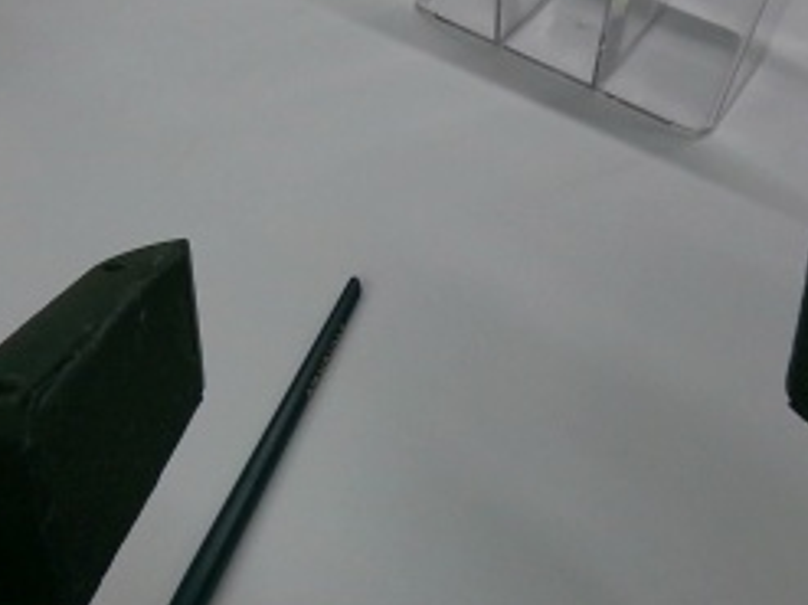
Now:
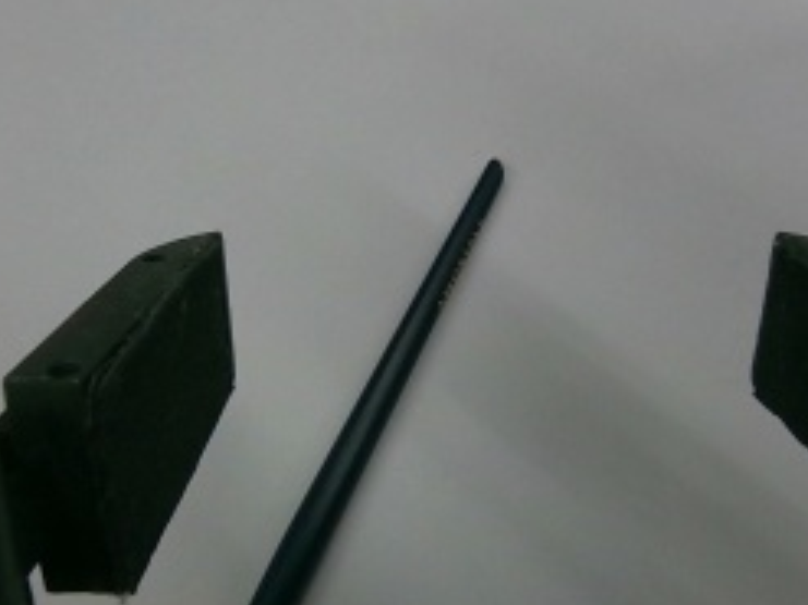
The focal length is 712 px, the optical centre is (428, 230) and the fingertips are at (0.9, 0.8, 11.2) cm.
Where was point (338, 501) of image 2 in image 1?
[223, 555]
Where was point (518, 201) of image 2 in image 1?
[374, 309]
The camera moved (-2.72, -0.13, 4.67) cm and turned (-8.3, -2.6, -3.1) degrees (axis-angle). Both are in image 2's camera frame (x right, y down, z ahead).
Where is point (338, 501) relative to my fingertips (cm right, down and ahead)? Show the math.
Same point in image 1: (223, 555)
Lens distortion: small
Corrected for the turn = (223, 555) rotated by (8.3, 2.6, 3.1) degrees = (254, 425)
Disparity in x = 254 - 338 = -84 px
Pixels from centre = 254 - 428 = -174 px
Depth = (focal length * move right - pixels from centre * move ahead) / disparity = (712 * (-2.72) - (-174) * 4.67) / (-84) = (-1936.64 - (-812.58)) / (-84) = -1124.06 / (-84) = 13.4 cm
Right of the camera = (x - centre x) * depth / focal length = (338 - 428) * 13.4 / 712 = -1.7 cm
Down from the camera = (y - centre y) * depth / focal length = (501 - 230) * 13.4 / 712 = 5.1 cm
Offset = (right, down, depth) - fingertips = (-1.7, 5.1, 13.4) - (0.9, 0.8, 11.2) = (-2.6, 4.3, 2.2) cm
Between the fingers? no
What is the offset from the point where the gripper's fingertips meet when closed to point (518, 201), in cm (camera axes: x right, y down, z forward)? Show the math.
Same point in image 1: (374, 309)
Lens distortion: small
Corrected for the turn = (374, 309) rotated by (8.3, 2.6, 3.1) degrees = (405, 203)
Disparity in x = 405 - 518 = -113 px
Pixels from centre = 405 - 428 = -23 px
Depth = (focal length * move right - pixels from centre * move ahead) / disparity = (712 * (-2.72) - (-23) * 4.67) / (-113) = (-1936.64 - (-107.41)) / (-113) = -1829.23 / (-113) = 16.2 cm
Right of the camera = (x - centre x) * depth / focal length = (518 - 428) * 16.2 / 712 = 2.0 cm
Down from the camera = (y - centre y) * depth / focal length = (201 - 230) * 16.2 / 712 = -0.7 cm
Offset = (right, down, depth) - fingertips = (2.0, -0.7, 16.2) - (0.9, 0.8, 11.2) = (1.1, -1.5, 5.0) cm
Between the fingers? no
